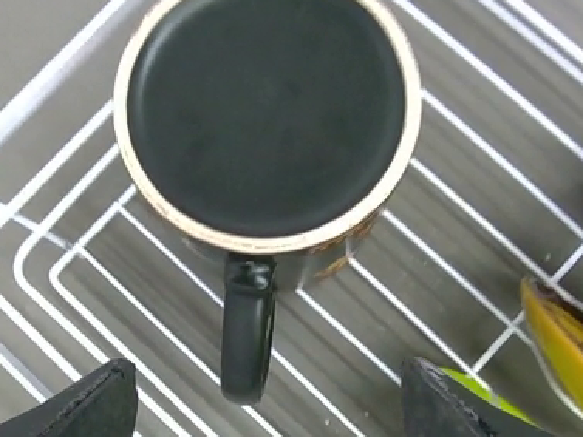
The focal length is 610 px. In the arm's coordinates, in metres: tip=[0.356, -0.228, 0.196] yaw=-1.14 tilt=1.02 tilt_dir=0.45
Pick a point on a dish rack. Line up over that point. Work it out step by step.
Dish rack: at (31, 240)
Where the gripper would land: (280, 380)
Offset right in the image ≈ -0.135 m
Offset up in the image ≈ 0.076 m
Image right, in the arm's axes = (cos(yaw), sin(yaw)) = (cos(-1.14), sin(-1.14)) = (0.418, -0.909)
Image up, in the arm's axes = (-sin(yaw), cos(yaw)) = (0.909, 0.418)
Move = offset right * image right + offset up * image up = -0.135 * (0.418, -0.909) + 0.076 * (0.909, 0.418) = (0.013, 0.154) m
New position = tip + move = (0.356, -0.228) + (0.013, 0.154) = (0.369, -0.074) m
Length of the move = sqrt(0.013^2 + 0.154^2) = 0.155 m
Lined up before the move (within 0.02 m)? 0.155 >= 0.02, so no
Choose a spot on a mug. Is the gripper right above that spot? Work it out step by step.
Mug: at (269, 90)
Where the gripper would land: (280, 380)
Offset right in the image ≈ 0.000 m
Offset up in the image ≈ 0.094 m
Image right, in the arm's axes = (cos(yaw), sin(yaw)) = (cos(-1.14), sin(-1.14)) = (0.418, -0.909)
Image up, in the arm's axes = (-sin(yaw), cos(yaw)) = (0.909, 0.418)
Move = offset right * image right + offset up * image up = 0.000 * (0.418, -0.909) + 0.094 * (0.909, 0.418) = (0.085, 0.039) m
New position = tip + move = (0.356, -0.228) + (0.085, 0.039) = (0.441, -0.189) m
Length of the move = sqrt(0.085^2 + 0.039^2) = 0.094 m
Lined up (within 0.02 m)? 0.094 >= 0.02, so no
